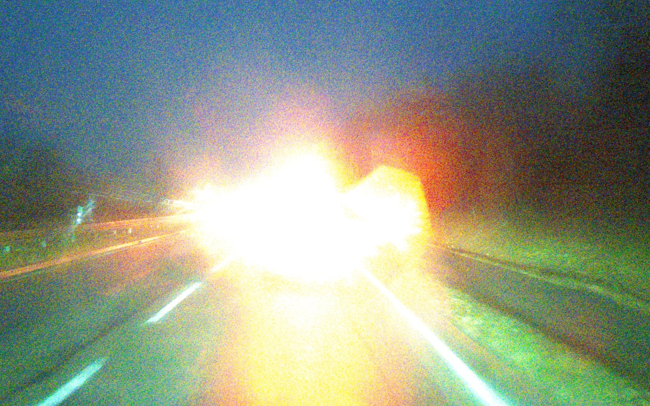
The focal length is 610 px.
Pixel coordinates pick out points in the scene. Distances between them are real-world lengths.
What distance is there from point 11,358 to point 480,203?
77.3 feet

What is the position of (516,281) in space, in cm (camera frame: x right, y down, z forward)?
(380, 148, 1207)

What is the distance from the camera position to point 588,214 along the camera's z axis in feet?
59.5

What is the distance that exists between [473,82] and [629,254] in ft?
50.4

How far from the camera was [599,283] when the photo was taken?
1287cm

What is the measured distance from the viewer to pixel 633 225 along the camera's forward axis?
1517 centimetres

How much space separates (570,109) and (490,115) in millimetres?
6315

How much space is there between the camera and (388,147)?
174 feet

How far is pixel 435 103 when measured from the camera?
41339 mm

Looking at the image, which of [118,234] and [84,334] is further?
[118,234]

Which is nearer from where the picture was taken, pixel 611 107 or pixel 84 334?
pixel 84 334

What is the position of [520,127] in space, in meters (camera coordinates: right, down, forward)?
(7.20, -2.64, 22.49)

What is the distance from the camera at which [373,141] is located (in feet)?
177

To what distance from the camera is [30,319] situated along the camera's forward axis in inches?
318

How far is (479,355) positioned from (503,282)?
5.86 meters

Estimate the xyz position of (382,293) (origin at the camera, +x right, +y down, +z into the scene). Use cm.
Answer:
(103, 156, 1095)

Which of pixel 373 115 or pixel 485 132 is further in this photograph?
pixel 373 115

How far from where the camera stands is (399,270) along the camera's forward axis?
13.6 m

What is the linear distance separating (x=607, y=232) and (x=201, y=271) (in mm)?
10521

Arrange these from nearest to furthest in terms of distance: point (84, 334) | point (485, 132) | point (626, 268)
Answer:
1. point (84, 334)
2. point (626, 268)
3. point (485, 132)

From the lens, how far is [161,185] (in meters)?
46.5

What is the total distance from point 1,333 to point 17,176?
45.4 m

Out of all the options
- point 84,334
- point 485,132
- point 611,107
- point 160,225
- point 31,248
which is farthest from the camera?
point 160,225
